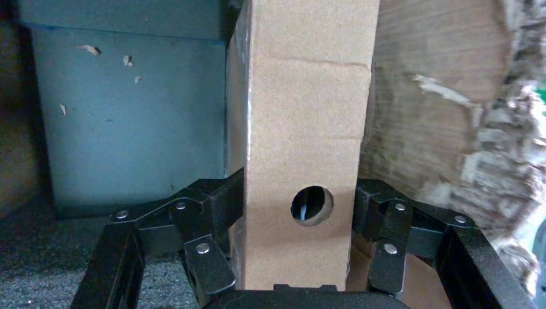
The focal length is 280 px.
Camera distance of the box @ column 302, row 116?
Roughly 11.9 cm from the viewpoint.
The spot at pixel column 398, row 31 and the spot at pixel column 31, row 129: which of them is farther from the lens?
I think the spot at pixel column 31, row 129.
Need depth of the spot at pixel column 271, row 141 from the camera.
Around 12.0 cm.
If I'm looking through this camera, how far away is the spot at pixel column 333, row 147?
The camera is 12.4 cm from the spot at pixel column 333, row 147.
